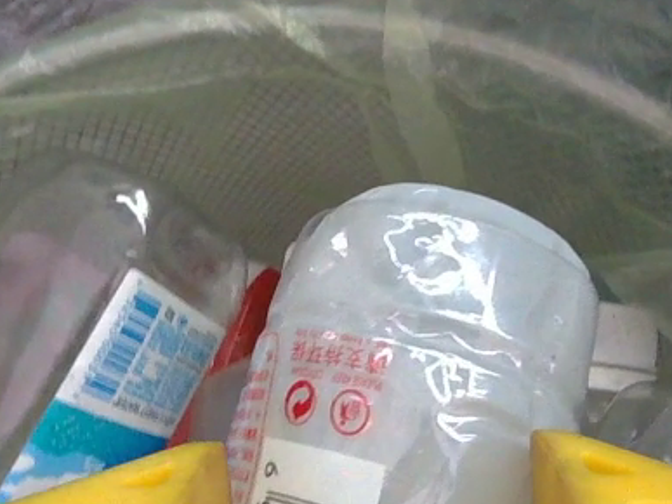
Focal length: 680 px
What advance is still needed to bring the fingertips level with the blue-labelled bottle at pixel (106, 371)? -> Around 1.6 in forward.
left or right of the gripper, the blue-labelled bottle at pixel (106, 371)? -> The blue-labelled bottle at pixel (106, 371)? left.
